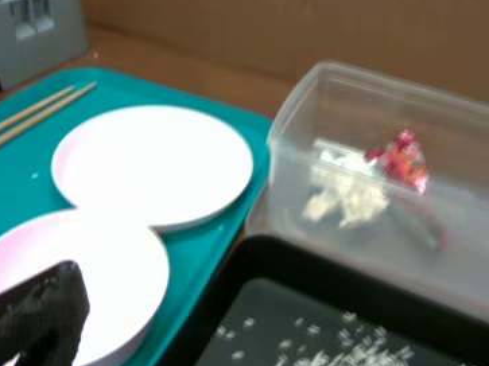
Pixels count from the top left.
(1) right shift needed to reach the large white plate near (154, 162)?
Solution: No.
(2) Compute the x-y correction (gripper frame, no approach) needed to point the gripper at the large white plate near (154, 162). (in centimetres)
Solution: 14 cm left, then 15 cm down.
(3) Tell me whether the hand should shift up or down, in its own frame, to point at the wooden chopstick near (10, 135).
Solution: Down.
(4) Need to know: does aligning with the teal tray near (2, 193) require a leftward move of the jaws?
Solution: Yes.
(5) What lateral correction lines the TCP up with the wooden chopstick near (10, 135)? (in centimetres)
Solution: 29 cm left.
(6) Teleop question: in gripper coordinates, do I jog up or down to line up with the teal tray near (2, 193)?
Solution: Down.
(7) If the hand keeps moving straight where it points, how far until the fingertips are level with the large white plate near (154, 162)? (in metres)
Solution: 0.31 m.
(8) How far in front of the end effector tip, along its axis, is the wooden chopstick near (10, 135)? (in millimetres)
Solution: 320 mm.
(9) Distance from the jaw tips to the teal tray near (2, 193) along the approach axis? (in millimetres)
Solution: 246 mm.
